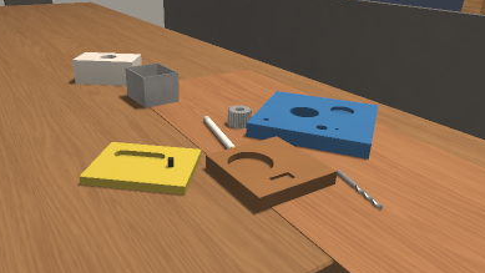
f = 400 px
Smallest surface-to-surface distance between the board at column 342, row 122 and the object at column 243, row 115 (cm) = 0.5
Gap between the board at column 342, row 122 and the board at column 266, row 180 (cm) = 1.5
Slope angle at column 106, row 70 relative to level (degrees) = 90
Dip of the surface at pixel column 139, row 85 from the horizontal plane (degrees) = 90
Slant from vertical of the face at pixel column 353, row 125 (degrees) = 90
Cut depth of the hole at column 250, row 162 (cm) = 0.8
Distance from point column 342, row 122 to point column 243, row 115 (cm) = 12.0
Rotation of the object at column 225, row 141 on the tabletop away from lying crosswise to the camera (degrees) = 67
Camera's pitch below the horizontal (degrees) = 24
